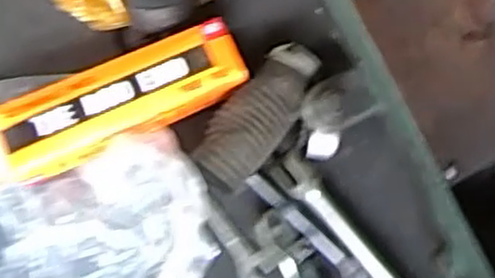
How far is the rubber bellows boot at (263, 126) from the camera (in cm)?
81.9
